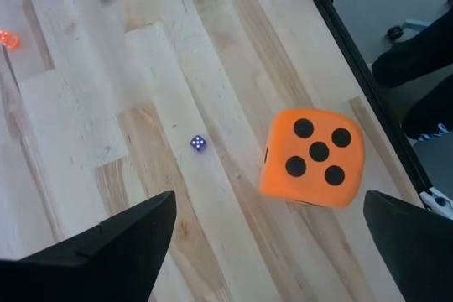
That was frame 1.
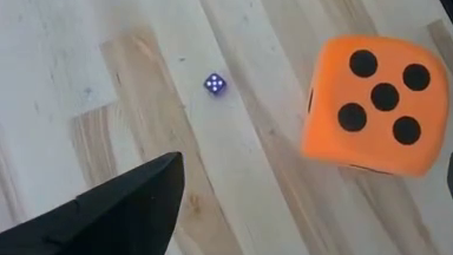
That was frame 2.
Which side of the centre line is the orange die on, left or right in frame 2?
right

